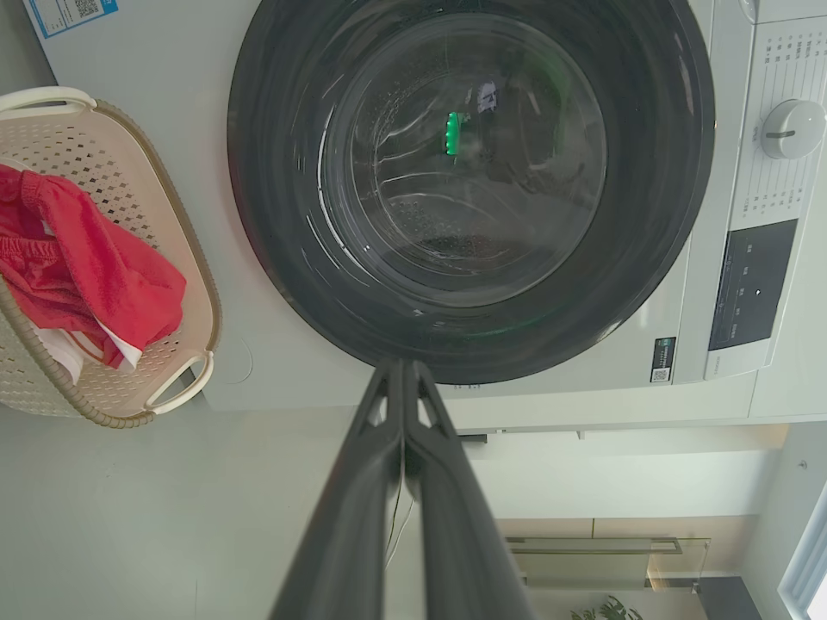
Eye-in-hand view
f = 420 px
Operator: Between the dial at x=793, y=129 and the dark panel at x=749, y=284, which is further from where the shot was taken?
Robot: the dark panel
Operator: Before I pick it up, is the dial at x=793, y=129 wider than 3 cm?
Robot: yes
